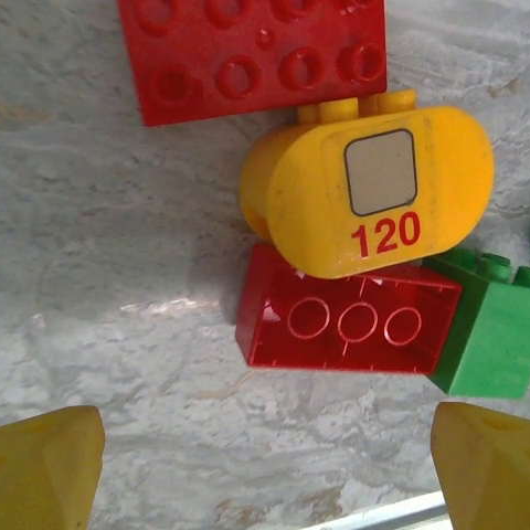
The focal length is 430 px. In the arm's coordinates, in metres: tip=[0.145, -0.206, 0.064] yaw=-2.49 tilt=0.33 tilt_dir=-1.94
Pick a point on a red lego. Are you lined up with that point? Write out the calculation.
Red lego: at (208, 57)
Where the gripper would land: (224, 340)
Gap right in the picture: about -0.004 m
Gap up in the picture: about 0.077 m
Picture right, in the arm's axes = (cos(yaw), sin(yaw)) = (cos(-2.49), sin(-2.49)) = (-0.795, -0.606)
Picture up, in the arm's axes = (-sin(yaw), cos(yaw)) = (0.606, -0.795)
Move = gap right * picture right + gap up * picture up = -0.004 * (-0.795, -0.606) + 0.077 * (0.606, -0.795) = (0.050, -0.059) m
Target = tip + move = (0.145, -0.206) + (0.050, -0.059) = (0.195, -0.265) m
Distance to move = sqrt(0.050^2 + (-0.059)^2) = 0.077 m
Lined up (within 0.02 m)? 0.077 >= 0.02, so no
